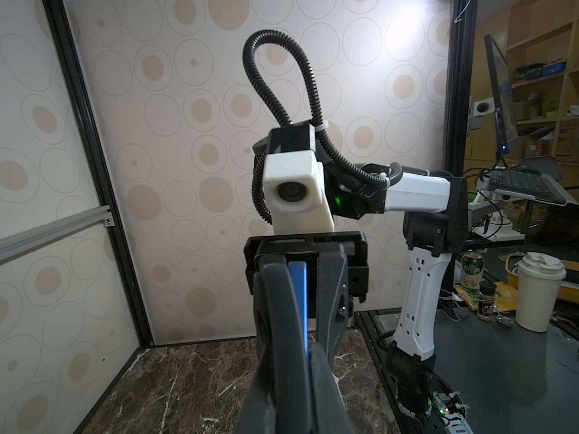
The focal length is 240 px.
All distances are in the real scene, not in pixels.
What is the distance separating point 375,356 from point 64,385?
0.767 metres

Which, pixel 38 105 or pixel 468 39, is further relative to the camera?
pixel 468 39

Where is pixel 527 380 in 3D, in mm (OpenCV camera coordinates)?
(549, 352, 557)

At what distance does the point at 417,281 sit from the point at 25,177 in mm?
839

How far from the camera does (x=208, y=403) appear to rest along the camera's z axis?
0.585 metres

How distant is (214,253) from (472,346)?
0.780 m

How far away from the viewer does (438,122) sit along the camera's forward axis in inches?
27.12

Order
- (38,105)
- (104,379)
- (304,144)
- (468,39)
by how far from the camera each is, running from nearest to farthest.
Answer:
(304,144) → (38,105) → (468,39) → (104,379)

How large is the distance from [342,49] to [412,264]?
53.8 cm

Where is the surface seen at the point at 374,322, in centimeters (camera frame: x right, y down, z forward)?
(27.3, 31.6, 77.9)

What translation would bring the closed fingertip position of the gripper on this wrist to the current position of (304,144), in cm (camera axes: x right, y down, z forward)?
(1.0, -9.1, 5.2)

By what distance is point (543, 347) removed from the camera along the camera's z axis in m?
0.628

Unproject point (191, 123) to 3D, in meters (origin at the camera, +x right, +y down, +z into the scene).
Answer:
(-0.277, -0.248, 0.688)

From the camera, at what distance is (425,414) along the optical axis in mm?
487

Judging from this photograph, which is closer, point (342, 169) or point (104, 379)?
point (342, 169)

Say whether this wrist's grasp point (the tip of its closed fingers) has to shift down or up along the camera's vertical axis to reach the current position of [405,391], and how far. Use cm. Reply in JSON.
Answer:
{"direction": "down", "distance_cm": 28.3}

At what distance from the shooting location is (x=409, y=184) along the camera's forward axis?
0.370m

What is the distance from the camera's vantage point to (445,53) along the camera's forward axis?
2.122ft

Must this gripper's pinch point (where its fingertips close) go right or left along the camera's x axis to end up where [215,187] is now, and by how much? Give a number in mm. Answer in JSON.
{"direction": "left", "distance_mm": 221}

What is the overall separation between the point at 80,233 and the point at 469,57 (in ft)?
3.607

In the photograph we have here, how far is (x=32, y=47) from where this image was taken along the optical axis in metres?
0.564

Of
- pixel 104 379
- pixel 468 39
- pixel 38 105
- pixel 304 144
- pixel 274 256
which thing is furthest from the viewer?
pixel 104 379

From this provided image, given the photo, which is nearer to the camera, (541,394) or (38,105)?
(541,394)

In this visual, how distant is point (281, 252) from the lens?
0.618 feet

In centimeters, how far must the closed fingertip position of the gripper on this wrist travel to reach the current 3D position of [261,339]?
1.7

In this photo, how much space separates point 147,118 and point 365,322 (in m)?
0.871

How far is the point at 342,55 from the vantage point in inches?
25.46
